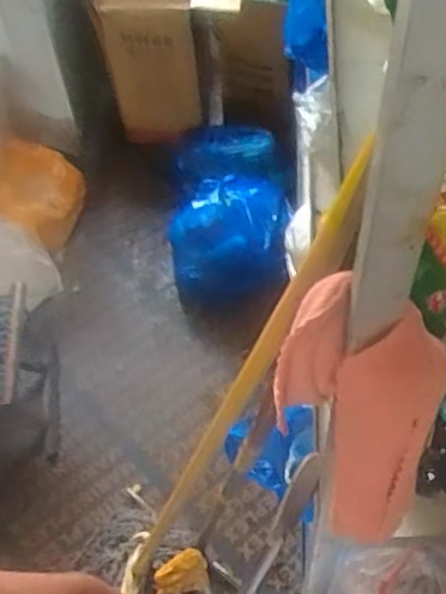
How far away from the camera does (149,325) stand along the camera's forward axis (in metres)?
1.818

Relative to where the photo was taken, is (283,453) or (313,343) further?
(283,453)

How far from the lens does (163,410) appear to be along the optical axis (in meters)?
1.658

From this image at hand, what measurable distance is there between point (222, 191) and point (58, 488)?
811 mm

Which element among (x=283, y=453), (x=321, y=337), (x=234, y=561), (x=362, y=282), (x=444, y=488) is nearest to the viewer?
(x=362, y=282)

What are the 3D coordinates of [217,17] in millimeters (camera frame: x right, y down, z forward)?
(-5, -712, 1816)

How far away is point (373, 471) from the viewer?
57.9 cm

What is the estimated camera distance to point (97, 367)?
175.2 centimetres

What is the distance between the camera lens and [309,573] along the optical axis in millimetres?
915

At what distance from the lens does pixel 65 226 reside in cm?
188.8

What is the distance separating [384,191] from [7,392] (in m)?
1.119

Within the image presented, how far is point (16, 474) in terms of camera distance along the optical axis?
1.649 m

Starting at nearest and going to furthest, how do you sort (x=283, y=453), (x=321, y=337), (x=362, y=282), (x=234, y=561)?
(x=362, y=282) → (x=321, y=337) → (x=283, y=453) → (x=234, y=561)

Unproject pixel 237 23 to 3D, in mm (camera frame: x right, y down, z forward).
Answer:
(47, -702, 1821)

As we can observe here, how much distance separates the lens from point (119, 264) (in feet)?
6.360

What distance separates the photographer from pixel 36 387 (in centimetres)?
167.6

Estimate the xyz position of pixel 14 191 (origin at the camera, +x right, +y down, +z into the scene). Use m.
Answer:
(-0.500, -0.257, 1.806)

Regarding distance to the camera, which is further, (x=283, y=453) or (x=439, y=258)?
(x=283, y=453)

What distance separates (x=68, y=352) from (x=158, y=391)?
0.248m

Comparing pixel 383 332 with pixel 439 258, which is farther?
pixel 439 258

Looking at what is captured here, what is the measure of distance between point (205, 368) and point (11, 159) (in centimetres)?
69.3

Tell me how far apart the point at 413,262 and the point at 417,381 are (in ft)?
0.375

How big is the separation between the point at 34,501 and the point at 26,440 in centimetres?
15.8
